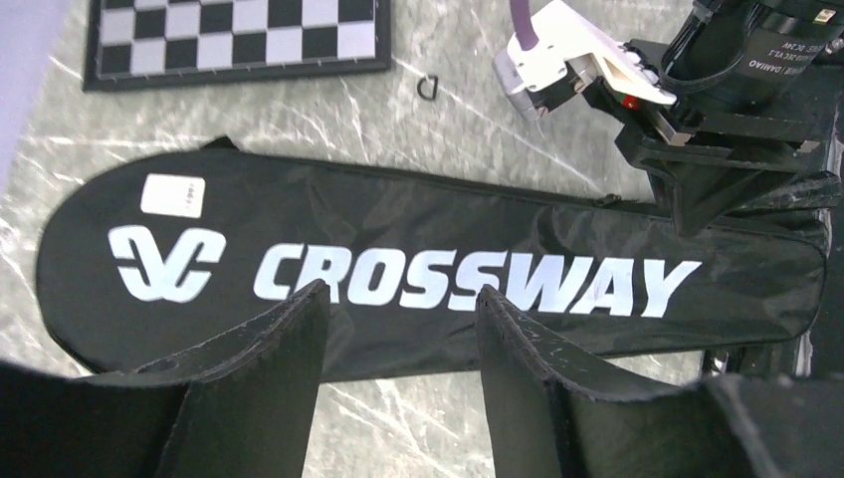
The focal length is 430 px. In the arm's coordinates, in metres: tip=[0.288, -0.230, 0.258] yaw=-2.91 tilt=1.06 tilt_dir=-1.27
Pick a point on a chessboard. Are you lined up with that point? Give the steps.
Chessboard: at (165, 44)
Going straight down, the gripper lands at: (444, 305)
Offset right in the image ≈ -0.280 m
Offset up in the image ≈ 0.257 m
Image right, in the arm's axes = (cos(yaw), sin(yaw)) = (cos(-2.91), sin(-2.91)) = (-0.973, -0.230)
Image up, in the arm's axes = (-sin(yaw), cos(yaw)) = (0.230, -0.973)
Move = offset right × image right + offset up × image up = -0.280 × (-0.973, -0.230) + 0.257 × (0.230, -0.973) = (0.332, -0.186) m
Target = tip + move = (0.288, -0.230) + (0.332, -0.186) = (0.620, -0.416) m
Length of the move = √(0.332² + (-0.186)²) = 0.381 m
Lined up (within 0.02 m)? 0.381 ≥ 0.02, so no
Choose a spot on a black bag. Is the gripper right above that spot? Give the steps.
Black bag: at (191, 236)
Going straight down, the gripper lands at: (444, 305)
Offset right in the image ≈ -0.240 m
Offset up in the image ≈ 0.062 m
Image right, in the arm's axes = (cos(yaw), sin(yaw)) = (cos(-2.91), sin(-2.91)) = (-0.973, -0.230)
Image up, in the arm's axes = (-sin(yaw), cos(yaw)) = (0.230, -0.973)
Move = offset right × image right + offset up × image up = -0.240 × (-0.973, -0.230) + 0.062 × (0.230, -0.973) = (0.248, -0.005) m
Target = tip + move = (0.288, -0.230) + (0.248, -0.005) = (0.536, -0.235) m
Length of the move = √(0.248² + (-0.005)²) = 0.248 m
Lined up (within 0.02 m)? 0.248 ≥ 0.02, so no
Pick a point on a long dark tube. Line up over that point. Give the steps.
Long dark tube: at (531, 37)
Going straight down, the gripper lands at: (444, 305)
Offset right in the image ≈ 0.053 m
Offset up in the image ≈ 0.121 m
Image right, in the arm's axes = (cos(yaw), sin(yaw)) = (cos(-2.91), sin(-2.91)) = (-0.973, -0.230)
Image up, in the arm's axes = (-sin(yaw), cos(yaw)) = (0.230, -0.973)
Move = offset right × image right + offset up × image up = 0.053 × (-0.973, -0.230) + 0.121 × (0.230, -0.973) = (-0.024, -0.130) m
Target = tip + move = (0.288, -0.230) + (-0.024, -0.130) = (0.264, -0.360) m
Length of the move = √((-0.024)² + (-0.130)²) = 0.132 m
Lined up before the move (within 0.02 m)? 0.132 ≥ 0.02, so no
